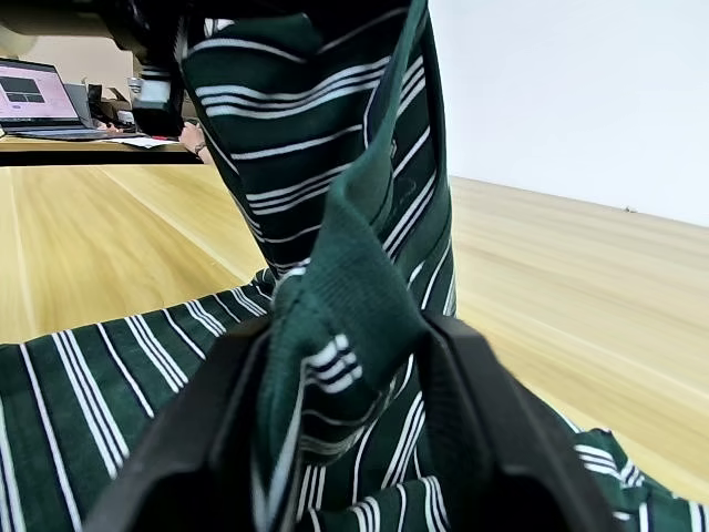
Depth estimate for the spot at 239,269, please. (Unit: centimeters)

roughly 32.1 centimetres

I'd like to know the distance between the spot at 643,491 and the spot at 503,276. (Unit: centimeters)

roughly 22.5 centimetres

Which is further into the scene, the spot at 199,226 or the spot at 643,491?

the spot at 199,226

